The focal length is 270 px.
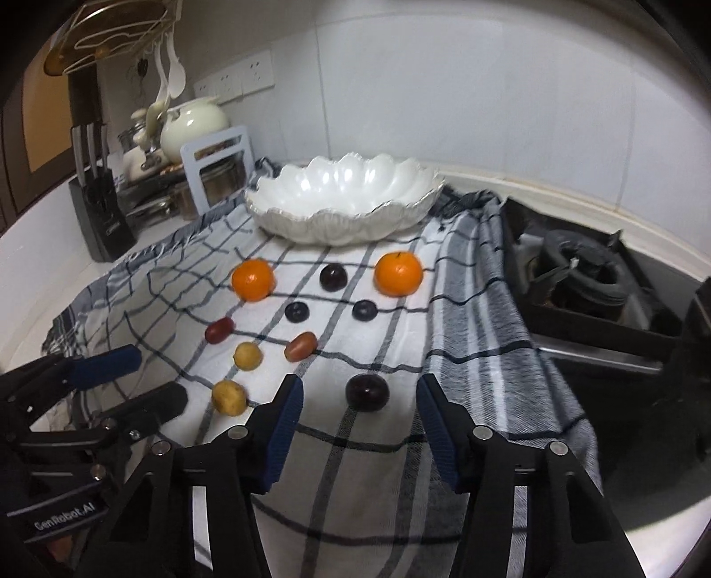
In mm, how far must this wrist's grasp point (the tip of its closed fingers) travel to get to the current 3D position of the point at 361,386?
44

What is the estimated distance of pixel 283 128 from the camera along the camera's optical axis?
47.4cm

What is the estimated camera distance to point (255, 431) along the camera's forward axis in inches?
3.08

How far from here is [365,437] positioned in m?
0.162

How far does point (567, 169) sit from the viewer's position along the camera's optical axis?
0.336m

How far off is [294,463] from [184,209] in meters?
0.569

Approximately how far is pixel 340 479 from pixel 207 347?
0.170m

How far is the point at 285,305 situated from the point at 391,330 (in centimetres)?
10.8

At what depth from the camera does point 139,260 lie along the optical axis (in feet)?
1.203

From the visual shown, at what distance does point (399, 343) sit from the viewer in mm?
217

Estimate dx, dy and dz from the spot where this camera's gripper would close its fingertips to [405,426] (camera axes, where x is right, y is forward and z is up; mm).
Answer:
(29, 35, -42)

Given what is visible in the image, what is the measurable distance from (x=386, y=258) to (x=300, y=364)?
12.3cm

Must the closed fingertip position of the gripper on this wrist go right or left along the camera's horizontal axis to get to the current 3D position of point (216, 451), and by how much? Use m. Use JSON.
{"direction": "left", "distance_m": 0.044}

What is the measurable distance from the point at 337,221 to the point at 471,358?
0.178 meters

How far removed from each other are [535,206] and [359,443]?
479 mm

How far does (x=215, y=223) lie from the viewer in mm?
436

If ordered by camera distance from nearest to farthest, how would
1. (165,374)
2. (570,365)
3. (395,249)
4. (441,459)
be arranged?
(441,459), (570,365), (165,374), (395,249)

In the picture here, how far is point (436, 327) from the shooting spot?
20.8 centimetres

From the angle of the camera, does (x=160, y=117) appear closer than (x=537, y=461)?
No

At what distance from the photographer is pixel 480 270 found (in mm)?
240

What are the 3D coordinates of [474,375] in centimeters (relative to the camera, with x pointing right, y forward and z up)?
(8.0, 17.5, -4.9)

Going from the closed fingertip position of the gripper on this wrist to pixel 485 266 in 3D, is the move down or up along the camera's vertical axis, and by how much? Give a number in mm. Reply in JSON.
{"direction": "up", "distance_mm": 72}

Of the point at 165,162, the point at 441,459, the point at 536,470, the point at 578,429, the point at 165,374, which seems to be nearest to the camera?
the point at 536,470

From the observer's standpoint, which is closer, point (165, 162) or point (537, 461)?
point (537, 461)

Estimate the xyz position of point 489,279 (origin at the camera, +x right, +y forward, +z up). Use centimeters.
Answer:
(10.9, 21.3, 2.2)

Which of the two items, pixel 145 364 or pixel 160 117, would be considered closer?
pixel 145 364

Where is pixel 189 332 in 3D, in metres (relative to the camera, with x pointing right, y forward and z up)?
(-0.175, 0.243, -0.027)
